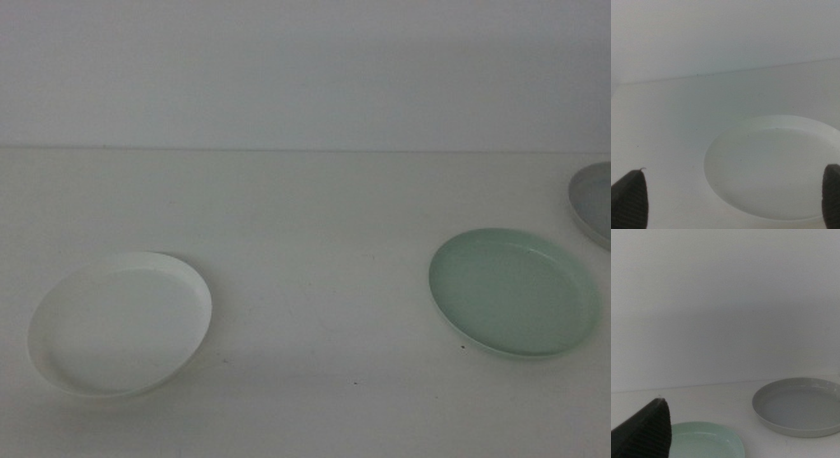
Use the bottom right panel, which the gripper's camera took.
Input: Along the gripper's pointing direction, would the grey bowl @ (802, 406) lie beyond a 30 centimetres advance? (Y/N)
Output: Y
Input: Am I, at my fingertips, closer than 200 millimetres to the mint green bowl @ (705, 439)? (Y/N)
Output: N
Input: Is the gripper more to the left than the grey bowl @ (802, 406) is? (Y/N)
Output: Y
